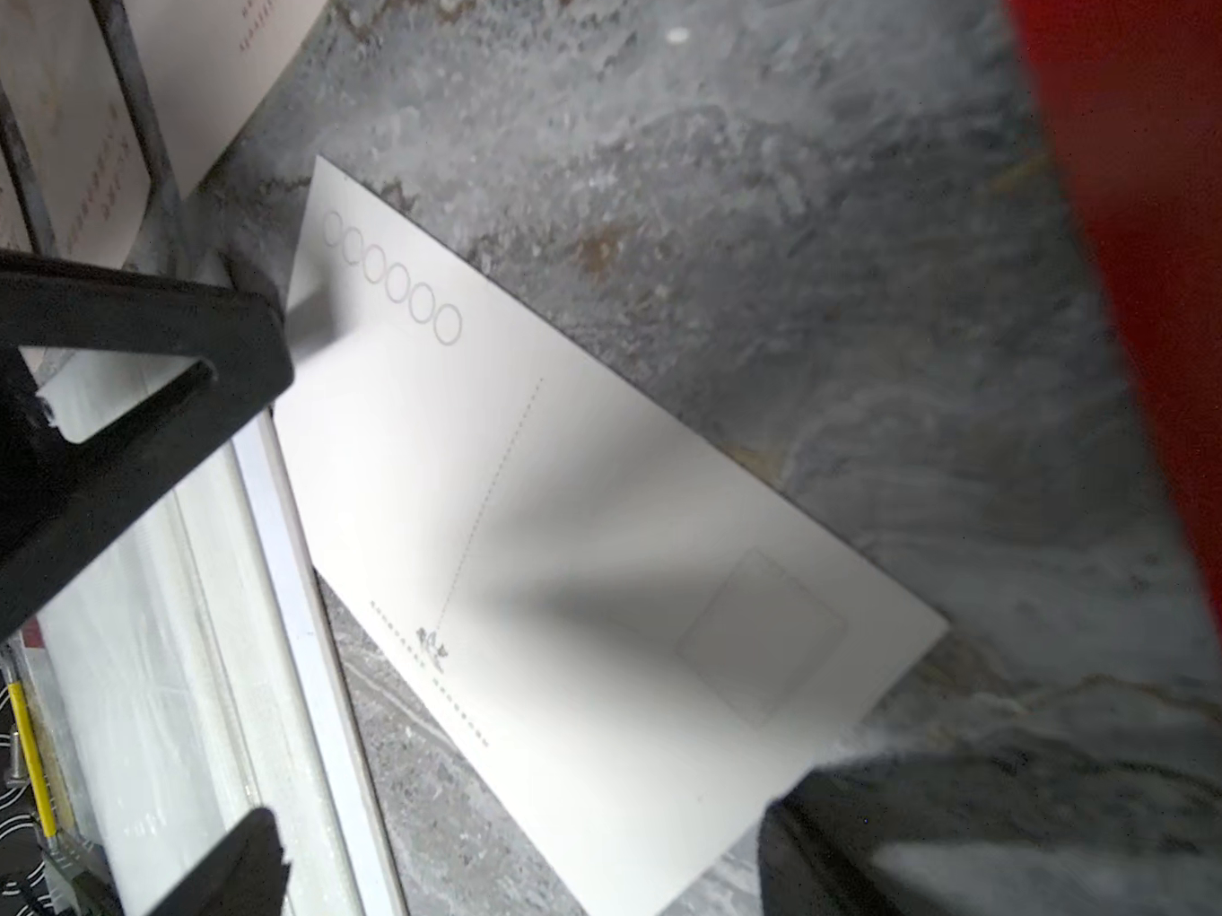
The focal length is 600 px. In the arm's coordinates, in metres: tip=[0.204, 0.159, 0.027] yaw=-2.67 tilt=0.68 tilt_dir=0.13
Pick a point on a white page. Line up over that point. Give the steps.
White page: pixel (634, 632)
Going straight down, the gripper lands at: (609, 763)
Gap right in the image ~ 0.004 m
Gap up in the image ~ 0.027 m
Image right, in the arm's axes = (cos(yaw), sin(yaw)) = (cos(-2.67), sin(-2.67)) = (-0.891, -0.454)
Image up, in the arm's axes = (-sin(yaw), cos(yaw)) = (0.454, -0.891)
Move = gap right * image right + gap up * image up = 0.004 * (-0.891, -0.454) + 0.027 * (0.454, -0.891) = (0.009, -0.026) m
New position = tip + move = (0.204, 0.159) + (0.009, -0.026) = (0.213, 0.133) m
Length of the move = sqrt(0.009**2 + (-0.026)**2) = 0.028 m
Already lined up (within 0.02 m)? 0.028 >= 0.02, so no
